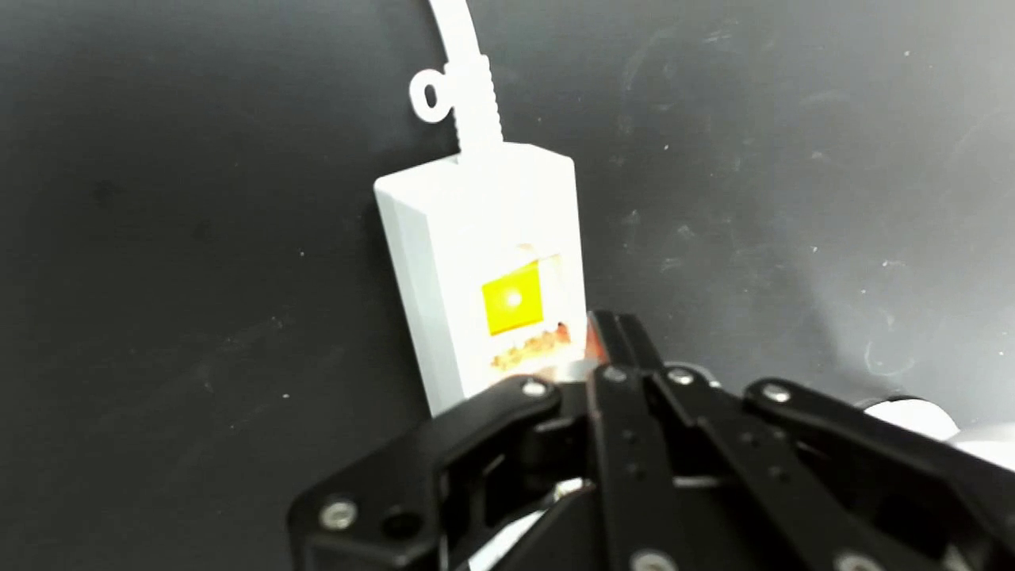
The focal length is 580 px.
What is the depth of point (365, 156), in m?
0.187
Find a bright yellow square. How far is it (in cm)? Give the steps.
Location: (512, 296)
Edge pixels: (485, 307), (540, 290)
Span in the image = sqrt((540 - 485)^2 + (307 - 290)^2) = 58 px
Physical span ≈ 1.7 cm
Depth = focal length * physical span / span in the image = 580 * 1.7 / 58 = 17.0 cm
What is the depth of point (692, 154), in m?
0.225
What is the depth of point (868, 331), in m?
0.302
